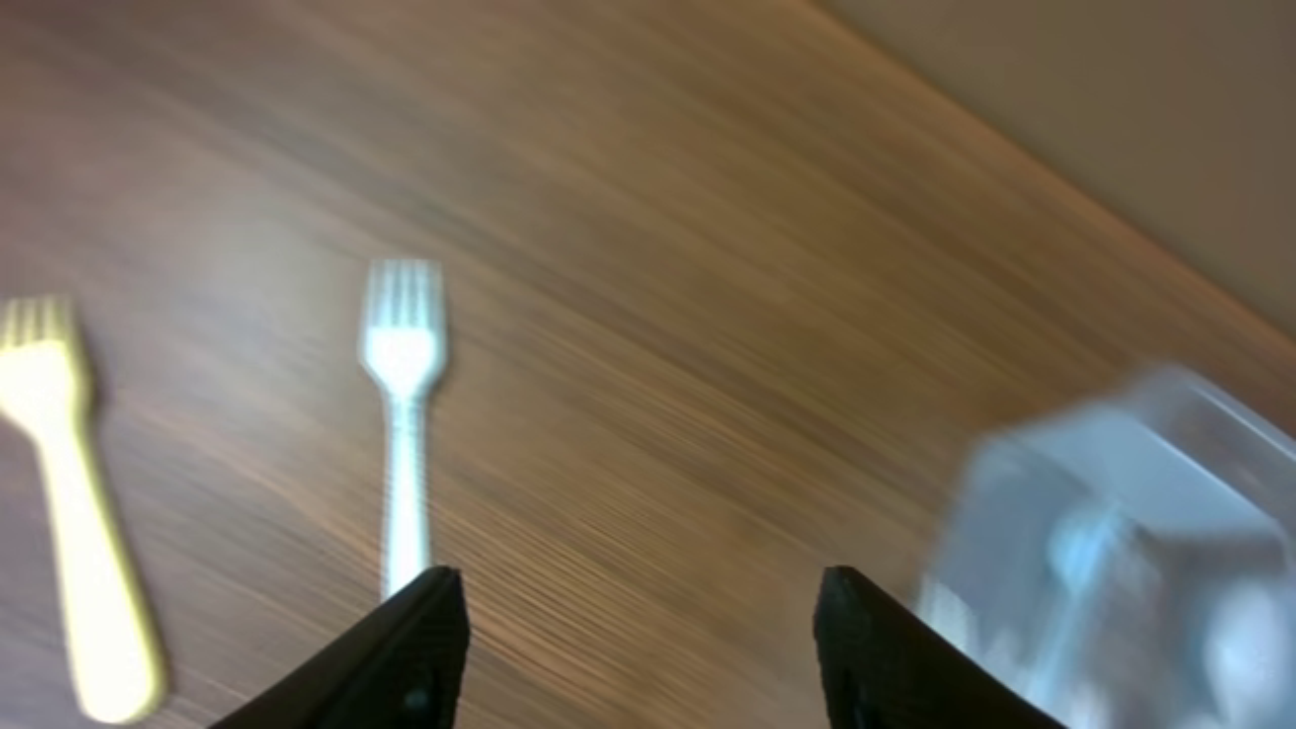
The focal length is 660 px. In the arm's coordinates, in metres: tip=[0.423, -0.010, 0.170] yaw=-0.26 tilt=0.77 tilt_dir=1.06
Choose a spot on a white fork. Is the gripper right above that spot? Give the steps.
White fork: at (401, 333)
Where the gripper would land: (540, 569)
Offset right in the picture: about -0.062 m
Offset up in the picture: about 0.092 m
Picture right, in the arm's axes = (cos(yaw), sin(yaw)) = (cos(-0.26), sin(-0.26)) = (0.966, -0.257)
Picture up, in the arm's axes = (-sin(yaw), cos(yaw)) = (0.257, 0.966)
Move = offset right * picture right + offset up * picture up = -0.062 * (0.966, -0.257) + 0.092 * (0.257, 0.966) = (-0.036, 0.105) m
New position = tip + move = (0.423, -0.010) + (-0.036, 0.105) = (0.387, 0.095) m
Length of the move = sqrt((-0.036)^2 + 0.105^2) = 0.111 m
Lined up (within 0.02 m)? 0.111 >= 0.02, so no
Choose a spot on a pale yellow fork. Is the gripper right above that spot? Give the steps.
Pale yellow fork: at (114, 657)
Where the gripper would land: (540, 569)
Offset right in the picture: about -0.141 m
Offset up in the picture: about -0.028 m
Picture right, in the arm's axes = (cos(yaw), sin(yaw)) = (cos(-0.26), sin(-0.26)) = (0.966, -0.257)
Picture up, in the arm's axes = (-sin(yaw), cos(yaw)) = (0.257, 0.966)
Move = offset right * picture right + offset up * picture up = -0.141 * (0.966, -0.257) + (-0.028) * (0.257, 0.966) = (-0.143, 0.009) m
New position = tip + move = (0.423, -0.010) + (-0.143, 0.009) = (0.280, -0.001) m
Length of the move = sqrt((-0.143)^2 + 0.009^2) = 0.143 m
Lined up (within 0.02 m)? 0.143 >= 0.02, so no
